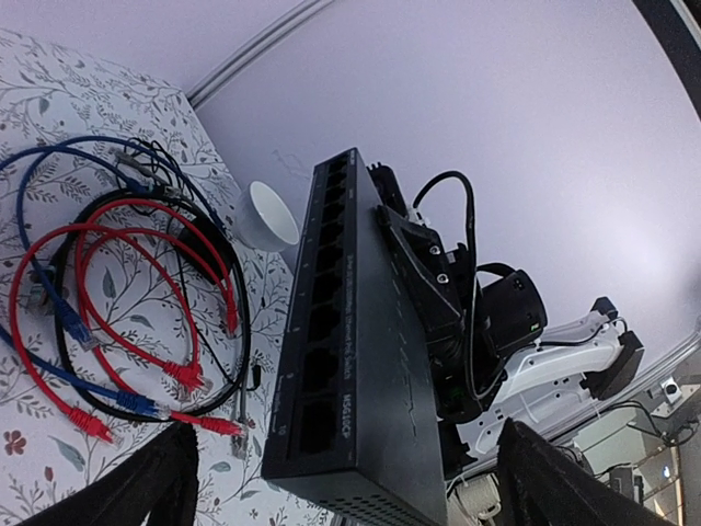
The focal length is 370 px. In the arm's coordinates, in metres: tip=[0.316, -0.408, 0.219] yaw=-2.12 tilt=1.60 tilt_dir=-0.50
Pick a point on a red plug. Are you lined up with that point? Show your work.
Red plug: at (222, 426)
Where the gripper would land if lowered vertically: (348, 446)
Error right in the picture ≈ 0.069 m (as if seen from straight overhead; perspective puts the point's pixel left of the landing spot)
Error up in the picture ≈ 0.142 m
Picture right, in the arm's axes = (cos(yaw), sin(yaw)) = (cos(-2.12), sin(-2.12)) = (-0.522, -0.853)
Picture up, in the arm's axes = (-sin(yaw), cos(yaw)) = (0.853, -0.522)
Move = error right × picture right + error up × picture up = 0.069 × (-0.522, -0.853) + 0.142 × (0.853, -0.522) = (0.085, -0.133) m
New position = tip + move = (0.316, -0.408) + (0.085, -0.133) = (0.401, -0.541) m
Length of the move = √(0.085² + (-0.133)²) = 0.158 m
Lined up (within 0.02 m)? 0.158 ≥ 0.02, so no
